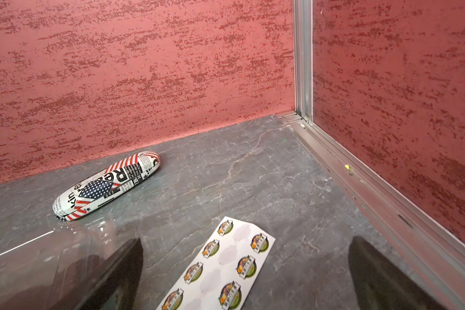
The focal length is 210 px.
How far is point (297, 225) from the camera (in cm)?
25.6
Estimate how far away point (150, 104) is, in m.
0.480
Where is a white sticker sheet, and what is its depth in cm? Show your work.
Pixel: (221, 273)
Edges: (192, 260), (245, 300)
Apparent span = √((245 - 192)² + (300 - 260)²) = 66 px
Real span ≈ 7.0 cm
Depth = focal length × real span / apparent span = 210 × 7.0 / 66 = 22.3 cm
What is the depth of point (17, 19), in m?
0.369
